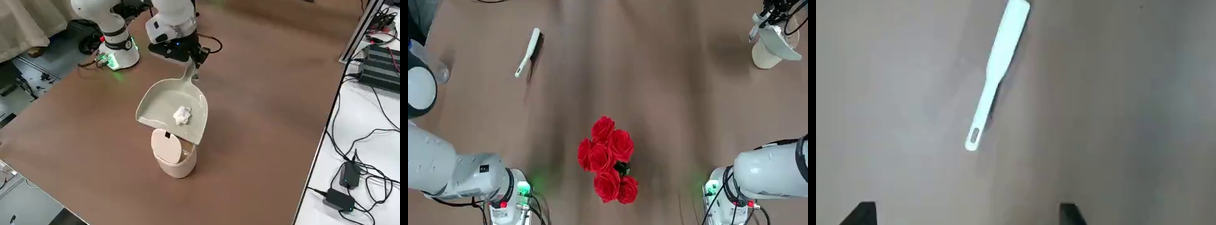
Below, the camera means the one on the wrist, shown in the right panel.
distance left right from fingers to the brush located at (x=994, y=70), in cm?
1.5 cm right.

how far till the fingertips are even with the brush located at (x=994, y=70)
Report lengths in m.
0.405 m.

